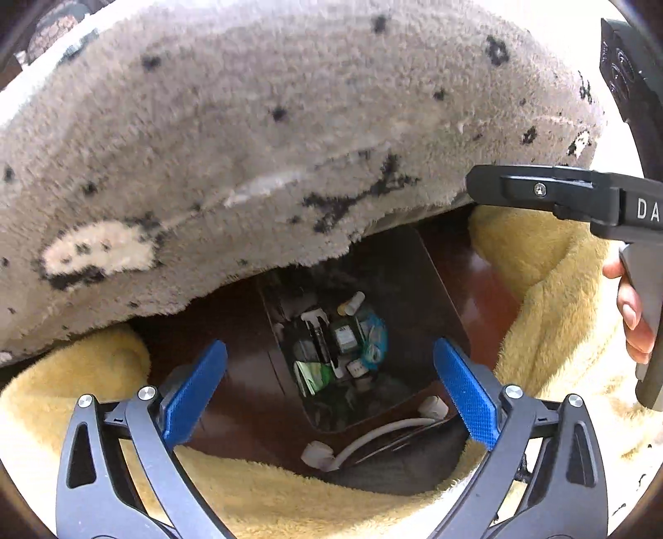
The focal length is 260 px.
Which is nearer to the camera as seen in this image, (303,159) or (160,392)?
(160,392)

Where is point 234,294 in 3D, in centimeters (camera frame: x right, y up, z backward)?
(-18.1, -5.1, -44.9)

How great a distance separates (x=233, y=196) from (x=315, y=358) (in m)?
0.352

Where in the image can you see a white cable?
(377, 430)

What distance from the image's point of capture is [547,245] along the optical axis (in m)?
0.278

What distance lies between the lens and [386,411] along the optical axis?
15.17 inches

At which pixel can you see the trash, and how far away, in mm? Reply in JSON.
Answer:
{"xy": [344, 344], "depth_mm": 436}

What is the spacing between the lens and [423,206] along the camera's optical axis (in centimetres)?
23.0

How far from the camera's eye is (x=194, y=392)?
75mm

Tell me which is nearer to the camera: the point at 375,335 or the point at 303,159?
the point at 303,159

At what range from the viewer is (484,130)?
0.513ft

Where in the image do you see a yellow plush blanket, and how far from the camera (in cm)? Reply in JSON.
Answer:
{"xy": [551, 290], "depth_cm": 23.0}

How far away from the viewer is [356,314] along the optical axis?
0.454 meters

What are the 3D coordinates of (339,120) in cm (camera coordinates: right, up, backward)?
(0.4, 7.5, -11.6)

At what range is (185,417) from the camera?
0.064 m

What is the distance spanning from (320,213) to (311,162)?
50 mm

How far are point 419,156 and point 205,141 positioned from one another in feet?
0.463

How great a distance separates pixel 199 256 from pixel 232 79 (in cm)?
11.7

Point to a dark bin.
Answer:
(439,314)

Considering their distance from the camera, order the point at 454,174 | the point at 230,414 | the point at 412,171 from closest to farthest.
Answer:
the point at 412,171 → the point at 454,174 → the point at 230,414

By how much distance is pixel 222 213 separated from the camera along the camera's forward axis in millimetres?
136
